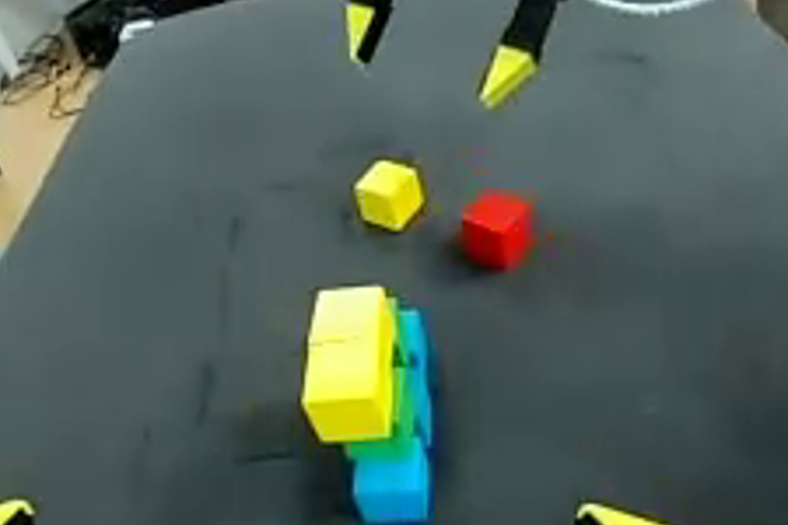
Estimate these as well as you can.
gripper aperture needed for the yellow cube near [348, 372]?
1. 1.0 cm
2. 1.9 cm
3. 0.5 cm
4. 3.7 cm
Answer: 4
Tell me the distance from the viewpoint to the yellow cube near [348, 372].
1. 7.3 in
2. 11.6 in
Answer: 2
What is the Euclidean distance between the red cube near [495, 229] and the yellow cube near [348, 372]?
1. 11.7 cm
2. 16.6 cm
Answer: 2
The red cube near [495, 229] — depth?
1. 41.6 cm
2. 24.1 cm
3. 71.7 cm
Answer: 1
